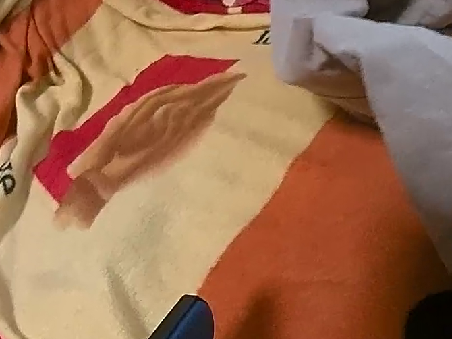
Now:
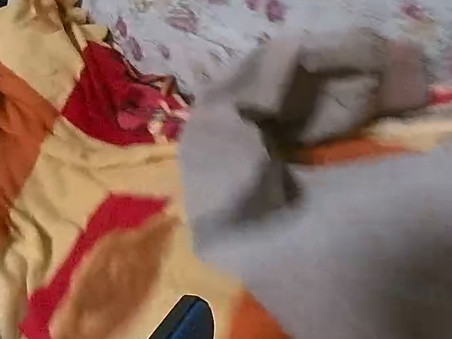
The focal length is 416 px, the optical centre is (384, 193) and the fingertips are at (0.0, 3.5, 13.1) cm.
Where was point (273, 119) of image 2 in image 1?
out of view
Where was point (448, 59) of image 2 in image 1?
out of view
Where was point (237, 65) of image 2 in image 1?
out of view
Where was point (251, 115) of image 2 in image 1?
out of view
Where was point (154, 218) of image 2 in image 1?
[214, 78]
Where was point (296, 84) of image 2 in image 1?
out of view
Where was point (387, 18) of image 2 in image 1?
out of view
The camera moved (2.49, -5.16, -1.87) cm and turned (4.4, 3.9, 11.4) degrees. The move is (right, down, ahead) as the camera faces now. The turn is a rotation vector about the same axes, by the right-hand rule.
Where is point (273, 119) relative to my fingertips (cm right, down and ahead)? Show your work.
Match in image 1: out of view, so can't triangulate
Estimated depth ≈ 26.2 cm
Right of the camera ≈ -7.2 cm
Down from the camera ≈ -4.8 cm
Offset = (right, down, depth) - fingertips = (-7.2, -4.8, 26.2) - (0.0, 3.5, 13.1) = (-7.2, -8.3, 13.1) cm
Between the fingers? no
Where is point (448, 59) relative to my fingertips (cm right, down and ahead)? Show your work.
Match in image 1: out of view, so can't triangulate
Estimated depth ≈ 32.2 cm
Right of the camera ≈ 5.2 cm
Down from the camera ≈ -10.8 cm
Offset = (right, down, depth) - fingertips = (5.2, -10.8, 32.2) - (0.0, 3.5, 13.1) = (5.2, -14.3, 19.1) cm
Between the fingers? no
